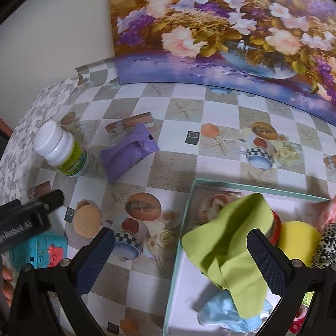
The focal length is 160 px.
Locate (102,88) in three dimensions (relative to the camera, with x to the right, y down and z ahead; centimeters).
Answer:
(-17.3, -20.8, 35.2)

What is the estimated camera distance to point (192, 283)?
162 millimetres

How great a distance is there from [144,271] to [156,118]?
0.25 m

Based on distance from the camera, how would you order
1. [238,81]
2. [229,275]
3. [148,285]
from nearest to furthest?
[229,275]
[148,285]
[238,81]

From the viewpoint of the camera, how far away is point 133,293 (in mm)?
165

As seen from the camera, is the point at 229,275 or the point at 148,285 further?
the point at 148,285

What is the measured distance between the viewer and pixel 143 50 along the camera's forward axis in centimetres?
26.8

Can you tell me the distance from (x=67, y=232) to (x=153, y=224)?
0.15 metres

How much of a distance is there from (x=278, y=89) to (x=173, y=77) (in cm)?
23.0

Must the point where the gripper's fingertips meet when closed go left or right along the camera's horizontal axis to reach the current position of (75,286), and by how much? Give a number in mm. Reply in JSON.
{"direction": "left", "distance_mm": 56}

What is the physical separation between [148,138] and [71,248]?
0.712 feet

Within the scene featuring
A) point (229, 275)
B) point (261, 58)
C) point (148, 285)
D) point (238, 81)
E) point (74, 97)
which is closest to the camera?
point (229, 275)

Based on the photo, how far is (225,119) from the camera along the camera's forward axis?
0.26m

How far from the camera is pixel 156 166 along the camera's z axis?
0.24 m

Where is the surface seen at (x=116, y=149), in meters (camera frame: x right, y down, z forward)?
(-0.071, -0.027, 0.214)

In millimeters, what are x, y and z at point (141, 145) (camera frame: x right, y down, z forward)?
(-36, -31, 216)

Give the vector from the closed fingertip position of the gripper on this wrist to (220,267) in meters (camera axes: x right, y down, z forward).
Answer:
(0.043, 0.055, 0.010)

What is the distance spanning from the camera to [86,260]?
66 mm

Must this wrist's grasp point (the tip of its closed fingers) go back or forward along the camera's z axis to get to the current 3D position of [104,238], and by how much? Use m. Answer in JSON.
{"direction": "back", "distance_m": 0.036}

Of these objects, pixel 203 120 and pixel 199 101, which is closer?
pixel 203 120

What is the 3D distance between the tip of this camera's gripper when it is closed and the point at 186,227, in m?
0.06

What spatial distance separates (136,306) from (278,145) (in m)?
0.34

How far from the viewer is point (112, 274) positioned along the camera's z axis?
0.18 metres

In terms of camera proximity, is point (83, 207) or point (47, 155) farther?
point (83, 207)

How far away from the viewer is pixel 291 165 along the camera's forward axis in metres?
0.21

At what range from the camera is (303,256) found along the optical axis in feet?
0.41

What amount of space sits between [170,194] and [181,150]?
71 millimetres
